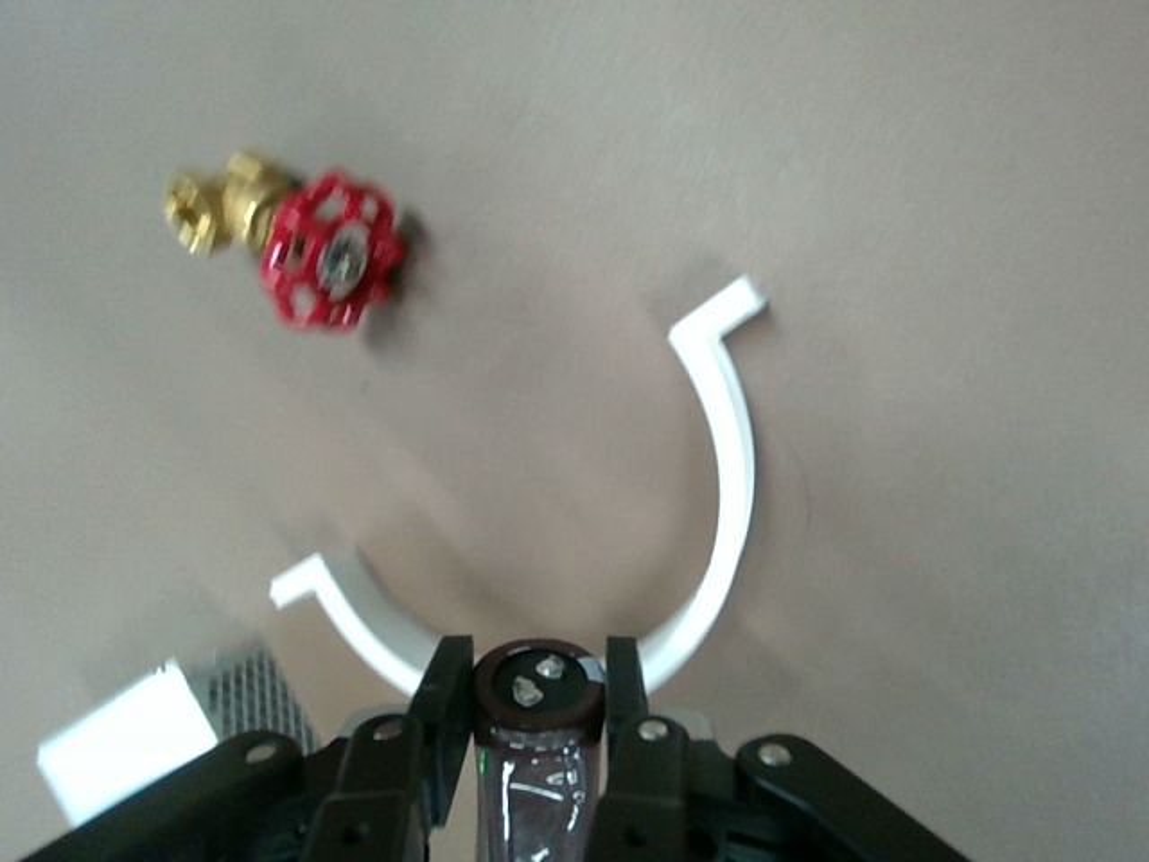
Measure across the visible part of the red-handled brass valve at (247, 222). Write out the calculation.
Real size ≈ 7.7 cm
Edges: (167, 191), (391, 278)
Apparent size = √((391 - 167)² + (278 - 191)²) = 240 px
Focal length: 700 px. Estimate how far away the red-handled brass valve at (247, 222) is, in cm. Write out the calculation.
Depth = focal length × real size / apparent size = 700 × 7.7 / 240 = 22.5 cm
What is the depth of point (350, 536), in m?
0.266
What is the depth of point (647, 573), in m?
0.231
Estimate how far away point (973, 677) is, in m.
0.204
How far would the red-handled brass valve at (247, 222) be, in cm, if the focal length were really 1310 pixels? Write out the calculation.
Depth = focal length × real size / apparent size = 1310 × 7.7 / 240 = 42.0 cm
